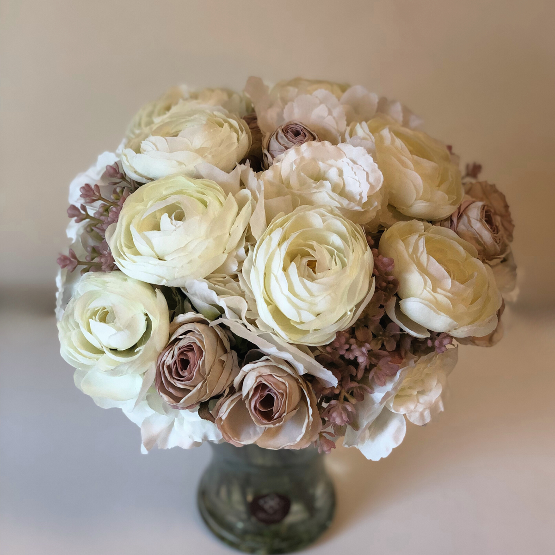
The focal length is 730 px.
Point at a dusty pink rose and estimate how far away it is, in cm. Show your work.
Pixel: (269, 407)
Opposite edges: (217, 404), (317, 411)
Size in the image = √((317 - 217)² + (411 - 404)²) = 100 px
Physical size ≈ 5.1 cm
Depth = focal length · physical size / size in the image = 730 · 5.1 / 100 = 37.2 cm
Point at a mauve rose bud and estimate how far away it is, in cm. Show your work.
Pixel: (194, 362)
Opposite edges: (181, 409), (207, 320)
Size in the image = √((207 - 181)² + (409 - 320)²) = 93 px
Physical size ≈ 4.7 cm
Depth = focal length · physical size / size in the image = 730 · 4.7 / 93 = 36.9 cm
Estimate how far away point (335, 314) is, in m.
0.355
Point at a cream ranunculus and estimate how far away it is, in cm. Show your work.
Pixel: (179, 231)
Opposite edges: (110, 246), (250, 214)
Size in the image = √((250 - 110)² + (246 - 214)²) = 144 px
Physical size ≈ 7.4 cm
Depth = focal length · physical size / size in the image = 730 · 7.4 / 144 = 37.5 cm
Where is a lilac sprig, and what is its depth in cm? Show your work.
Pixel: (98, 220)
Opposite edges: (81, 272), (117, 163)
Size in the image = √((117 - 81)² + (272 - 163)²) = 115 px
Physical size ≈ 6.6 cm
Depth = focal length · physical size / size in the image = 730 · 6.6 / 115 = 41.9 cm
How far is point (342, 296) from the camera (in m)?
0.354
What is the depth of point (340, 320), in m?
0.359
